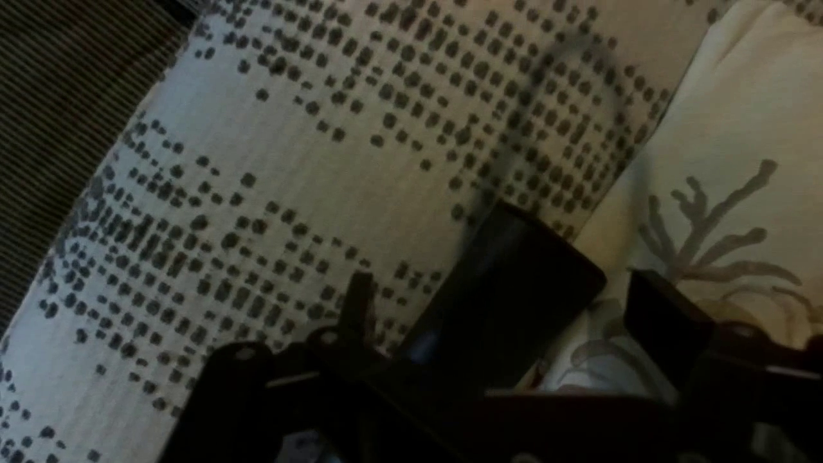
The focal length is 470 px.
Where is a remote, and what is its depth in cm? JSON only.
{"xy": [507, 289], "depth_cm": 16.9}
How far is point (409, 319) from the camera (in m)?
0.183
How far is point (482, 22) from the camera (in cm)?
17.9
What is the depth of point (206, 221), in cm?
17.5
